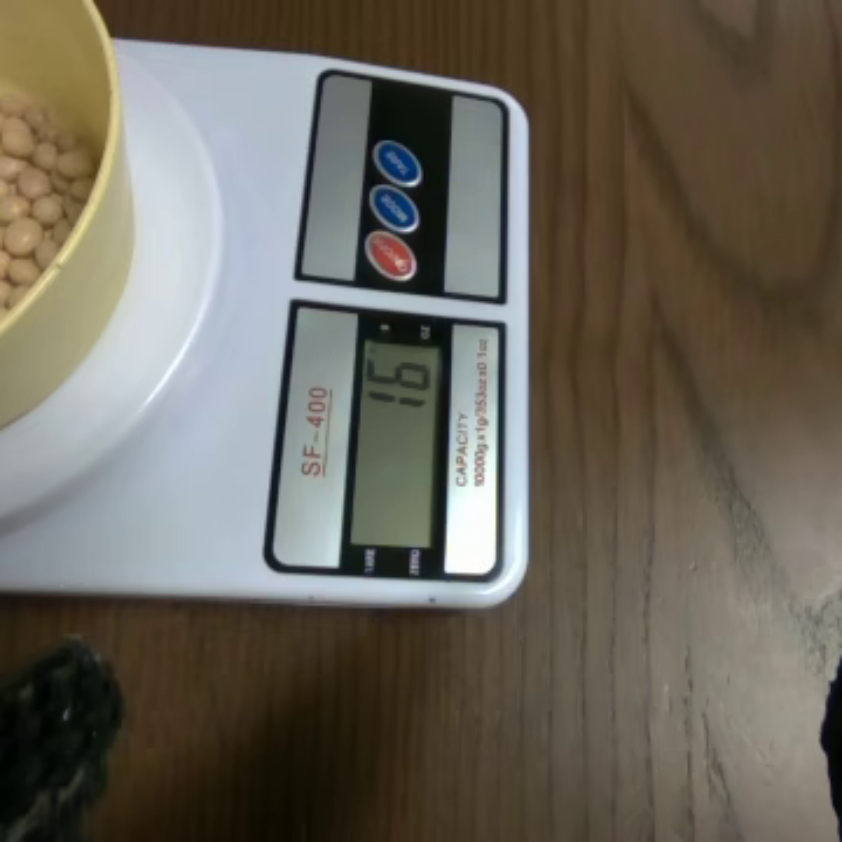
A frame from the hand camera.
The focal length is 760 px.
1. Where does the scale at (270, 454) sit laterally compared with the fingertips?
Left 4.9 cm
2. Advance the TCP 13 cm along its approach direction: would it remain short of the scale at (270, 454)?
No
